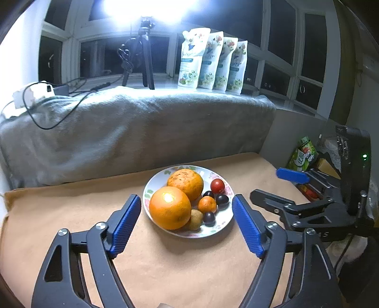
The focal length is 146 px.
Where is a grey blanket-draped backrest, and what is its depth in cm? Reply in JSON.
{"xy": [141, 132], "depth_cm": 27.0}
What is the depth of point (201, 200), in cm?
26.2
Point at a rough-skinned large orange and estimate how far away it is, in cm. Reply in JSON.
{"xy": [185, 181], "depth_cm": 25.8}
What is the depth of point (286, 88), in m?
1.375
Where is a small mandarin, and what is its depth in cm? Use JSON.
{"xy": [207, 204], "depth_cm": 25.2}
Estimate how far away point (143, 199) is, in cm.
25.2
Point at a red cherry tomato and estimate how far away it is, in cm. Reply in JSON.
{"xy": [217, 185], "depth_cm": 28.2}
